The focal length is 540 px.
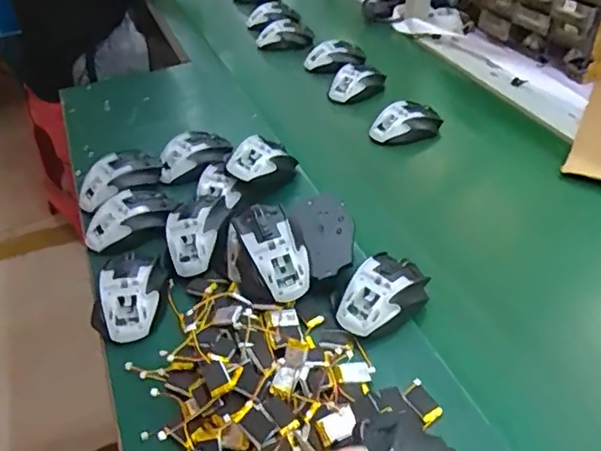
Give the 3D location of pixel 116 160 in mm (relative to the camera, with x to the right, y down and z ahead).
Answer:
(-251, -88, 739)

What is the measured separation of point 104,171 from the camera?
737 millimetres

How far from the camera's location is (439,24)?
1137mm

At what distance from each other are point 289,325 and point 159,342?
13.3 cm

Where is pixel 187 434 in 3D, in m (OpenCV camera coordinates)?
(-0.097, 0.180, 0.468)

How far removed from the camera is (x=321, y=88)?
101.8 cm

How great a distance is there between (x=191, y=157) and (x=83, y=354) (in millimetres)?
1112

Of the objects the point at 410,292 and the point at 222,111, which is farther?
the point at 222,111

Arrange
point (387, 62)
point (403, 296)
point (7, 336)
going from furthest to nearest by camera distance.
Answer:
point (7, 336) → point (387, 62) → point (403, 296)

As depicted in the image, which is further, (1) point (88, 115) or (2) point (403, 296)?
(1) point (88, 115)

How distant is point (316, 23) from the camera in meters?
1.55

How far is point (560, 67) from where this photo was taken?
101.0 centimetres

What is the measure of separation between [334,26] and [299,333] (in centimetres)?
122.0

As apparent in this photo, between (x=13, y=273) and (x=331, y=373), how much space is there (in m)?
1.57

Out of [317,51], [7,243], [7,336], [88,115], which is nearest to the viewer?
[88,115]

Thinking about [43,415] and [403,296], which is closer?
[403,296]

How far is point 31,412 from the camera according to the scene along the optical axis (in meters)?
1.67

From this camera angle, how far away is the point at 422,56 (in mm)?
1116

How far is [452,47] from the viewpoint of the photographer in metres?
1.10

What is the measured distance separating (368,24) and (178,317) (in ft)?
3.00

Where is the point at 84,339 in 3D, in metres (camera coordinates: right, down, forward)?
(-0.650, 0.345, 1.639)

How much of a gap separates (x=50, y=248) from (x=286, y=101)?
1199 millimetres

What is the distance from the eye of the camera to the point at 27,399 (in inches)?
65.33
